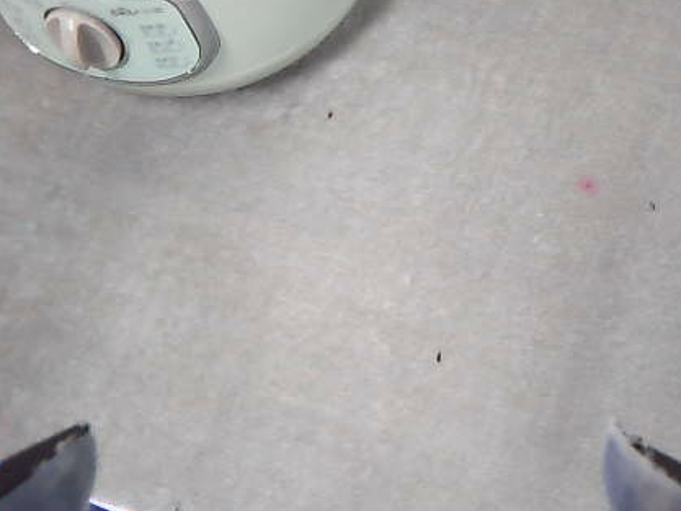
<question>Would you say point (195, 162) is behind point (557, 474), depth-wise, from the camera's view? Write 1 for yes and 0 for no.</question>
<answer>1</answer>
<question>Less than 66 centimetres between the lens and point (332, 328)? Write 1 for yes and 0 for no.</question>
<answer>1</answer>
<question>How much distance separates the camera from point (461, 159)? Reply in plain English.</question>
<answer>Point (461, 159) lies at roughly 43.9 centimetres from the camera.</answer>
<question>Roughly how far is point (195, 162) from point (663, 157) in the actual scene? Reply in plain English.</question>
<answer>Straight-line distance, point (195, 162) to point (663, 157): 27.7 centimetres.</answer>
